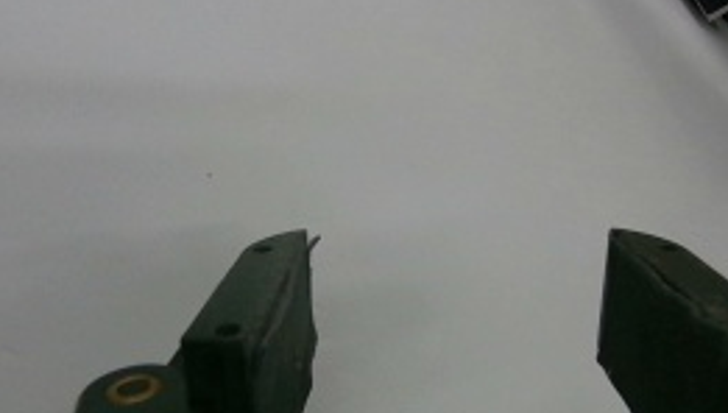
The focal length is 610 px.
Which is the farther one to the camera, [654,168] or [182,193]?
[654,168]

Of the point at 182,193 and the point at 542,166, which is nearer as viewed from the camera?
the point at 182,193

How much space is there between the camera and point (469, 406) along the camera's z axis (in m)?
0.146

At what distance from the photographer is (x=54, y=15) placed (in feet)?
0.516

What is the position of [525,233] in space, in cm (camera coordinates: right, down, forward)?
(5.0, 0.8, 18.5)

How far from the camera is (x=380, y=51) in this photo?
0.657 feet

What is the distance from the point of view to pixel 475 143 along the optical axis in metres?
0.196

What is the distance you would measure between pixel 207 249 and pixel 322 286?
2.8cm

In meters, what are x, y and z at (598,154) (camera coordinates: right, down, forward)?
(0.088, -0.019, 0.221)

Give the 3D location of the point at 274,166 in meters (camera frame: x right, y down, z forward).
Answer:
(-0.023, -0.010, 0.160)

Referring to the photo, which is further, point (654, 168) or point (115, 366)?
point (654, 168)

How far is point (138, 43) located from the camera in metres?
0.163

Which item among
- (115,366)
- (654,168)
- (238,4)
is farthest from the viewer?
(654,168)

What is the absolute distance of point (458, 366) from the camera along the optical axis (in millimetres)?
150

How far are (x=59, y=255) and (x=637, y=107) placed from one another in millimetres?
221

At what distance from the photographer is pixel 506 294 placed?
0.554ft

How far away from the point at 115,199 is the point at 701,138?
0.786 ft

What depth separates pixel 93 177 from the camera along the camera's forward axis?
139 mm

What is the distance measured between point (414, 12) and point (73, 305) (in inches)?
5.89

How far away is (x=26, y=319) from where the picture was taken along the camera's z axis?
0.119 meters

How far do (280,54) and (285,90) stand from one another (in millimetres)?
13

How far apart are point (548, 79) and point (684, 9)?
0.498 feet

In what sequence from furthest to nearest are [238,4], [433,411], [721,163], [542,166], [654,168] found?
1. [721,163]
2. [654,168]
3. [542,166]
4. [238,4]
5. [433,411]
